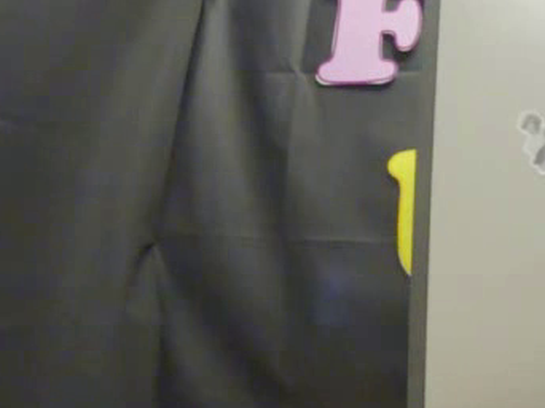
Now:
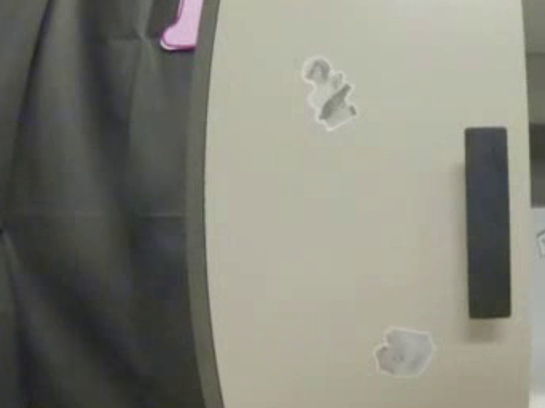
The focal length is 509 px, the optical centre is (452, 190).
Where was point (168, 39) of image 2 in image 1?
[323, 74]
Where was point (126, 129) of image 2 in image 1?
[284, 157]
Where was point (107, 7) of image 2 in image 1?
[259, 39]
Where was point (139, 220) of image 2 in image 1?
[295, 242]
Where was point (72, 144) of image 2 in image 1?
[228, 168]
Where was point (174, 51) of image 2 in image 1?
[330, 87]
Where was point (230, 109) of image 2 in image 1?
[453, 151]
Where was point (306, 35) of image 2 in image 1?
[518, 92]
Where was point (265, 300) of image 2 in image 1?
[478, 314]
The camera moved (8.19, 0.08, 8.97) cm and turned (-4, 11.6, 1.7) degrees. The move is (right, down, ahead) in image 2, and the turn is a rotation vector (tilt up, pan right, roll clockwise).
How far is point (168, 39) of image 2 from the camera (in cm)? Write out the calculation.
Match in image 1: (323, 74)
Lens distortion: too large to triangulate
Depth ≈ 91.5 cm
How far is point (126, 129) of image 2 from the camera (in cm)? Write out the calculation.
Match in image 1: (284, 157)
Lens distortion: too large to triangulate
Depth ≈ 86.8 cm
